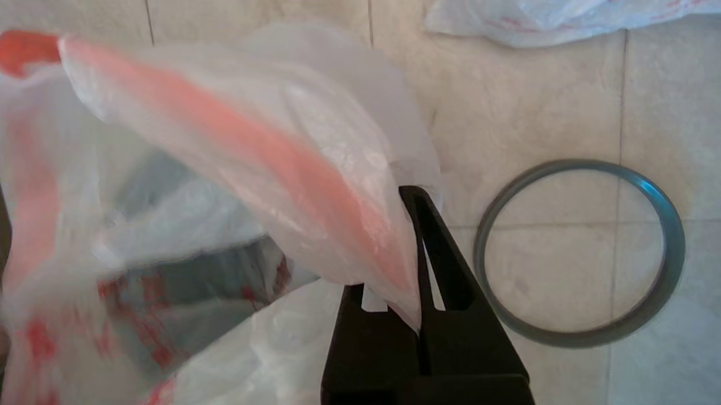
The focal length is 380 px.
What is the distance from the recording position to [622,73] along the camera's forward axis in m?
0.449

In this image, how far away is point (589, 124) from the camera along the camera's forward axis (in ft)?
1.524

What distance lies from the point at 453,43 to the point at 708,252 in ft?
1.365

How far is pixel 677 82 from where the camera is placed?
442 mm

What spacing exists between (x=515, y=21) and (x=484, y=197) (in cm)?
20.9

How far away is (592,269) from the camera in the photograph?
0.496 metres

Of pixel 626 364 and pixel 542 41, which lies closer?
pixel 542 41

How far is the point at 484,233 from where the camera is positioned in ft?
1.652

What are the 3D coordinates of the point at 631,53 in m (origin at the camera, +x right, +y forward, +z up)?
(0.318, 0.443, 0.176)

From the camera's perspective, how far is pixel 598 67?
0.451m

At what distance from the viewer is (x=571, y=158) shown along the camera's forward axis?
1.557ft

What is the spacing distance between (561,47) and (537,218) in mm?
211

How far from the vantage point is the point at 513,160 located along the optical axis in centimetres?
48.6

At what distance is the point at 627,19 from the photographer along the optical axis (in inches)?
15.38

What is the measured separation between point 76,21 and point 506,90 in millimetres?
589

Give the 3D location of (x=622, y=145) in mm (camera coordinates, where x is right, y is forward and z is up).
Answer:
(322, 463, 70)

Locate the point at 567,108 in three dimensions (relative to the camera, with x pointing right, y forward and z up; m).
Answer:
(0.254, 0.465, 0.115)

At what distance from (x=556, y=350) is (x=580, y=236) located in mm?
167

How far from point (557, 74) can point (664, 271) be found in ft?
0.936

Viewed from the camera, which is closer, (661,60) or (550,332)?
(661,60)
